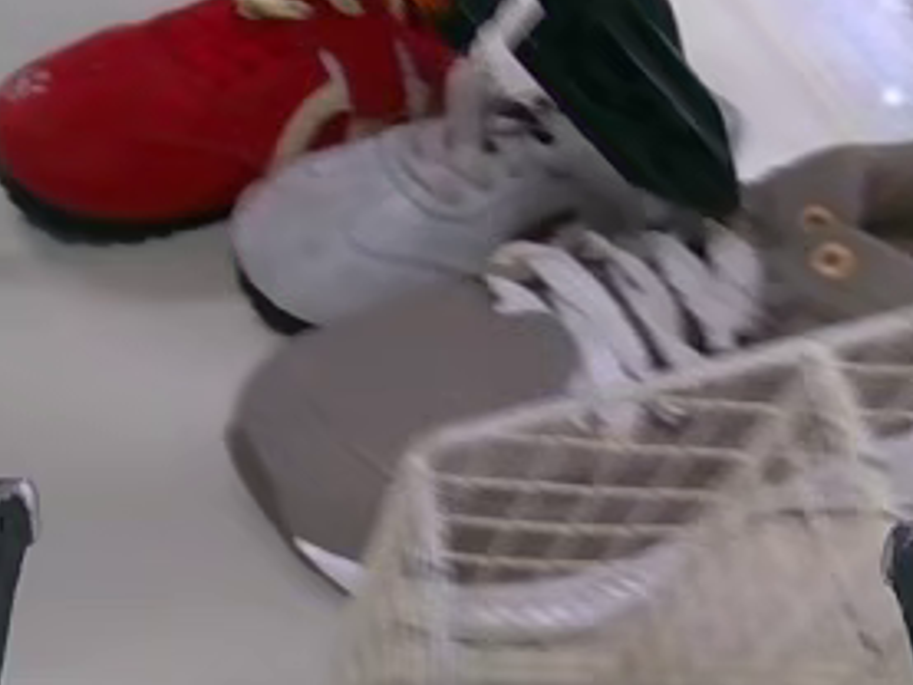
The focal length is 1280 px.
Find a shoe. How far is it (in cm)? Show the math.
Pixel: (130, 133)
Endpoints: (180, 12), (252, 178)
Size in pixels = √((252 - 180)² + (178 - 12)²) = 181 px
Real size ≈ 5.4 cm
Distance = focal length · real size / size in pixels = 1280 · 5.4 / 181 = 38.2 cm
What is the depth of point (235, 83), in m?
0.38
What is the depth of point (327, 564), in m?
0.31
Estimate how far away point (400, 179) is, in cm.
35.8
